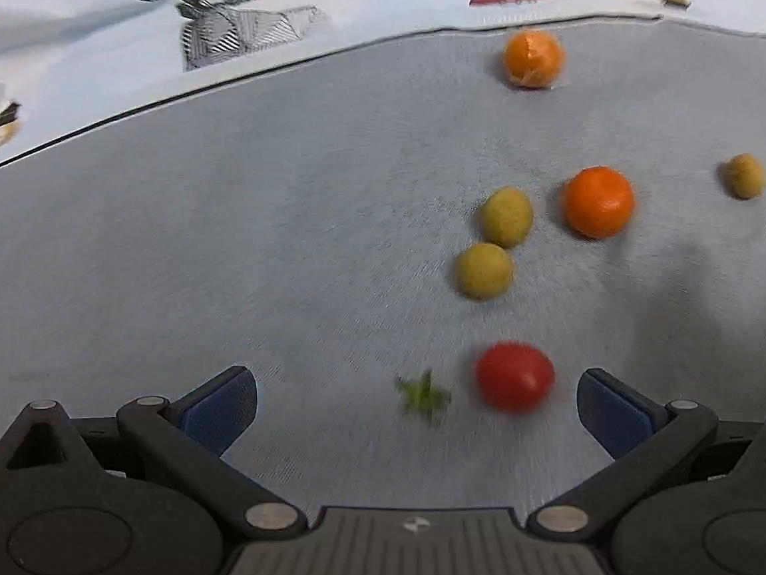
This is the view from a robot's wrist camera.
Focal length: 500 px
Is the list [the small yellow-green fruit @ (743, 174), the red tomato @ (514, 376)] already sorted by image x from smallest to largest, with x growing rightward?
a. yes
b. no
b

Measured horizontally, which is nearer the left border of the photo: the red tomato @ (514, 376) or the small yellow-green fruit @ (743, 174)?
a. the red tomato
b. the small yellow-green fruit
a

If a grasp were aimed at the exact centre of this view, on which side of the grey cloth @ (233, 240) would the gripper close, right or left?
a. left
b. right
b

